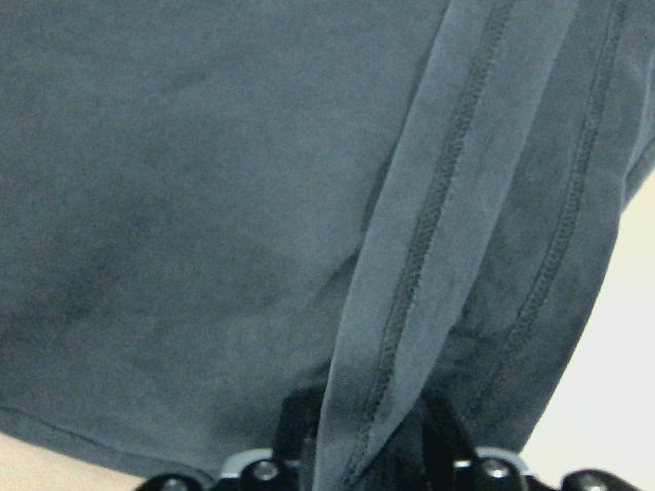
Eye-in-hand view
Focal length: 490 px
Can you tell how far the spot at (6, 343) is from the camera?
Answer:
15.0 centimeters.
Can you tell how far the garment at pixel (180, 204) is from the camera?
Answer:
15.9 centimeters.
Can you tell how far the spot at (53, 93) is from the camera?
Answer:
15.6 centimeters.
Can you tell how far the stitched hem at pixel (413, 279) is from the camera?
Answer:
15.0 centimeters.
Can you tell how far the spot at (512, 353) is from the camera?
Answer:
15.4 centimeters.
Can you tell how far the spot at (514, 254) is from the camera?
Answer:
16.0 centimeters.
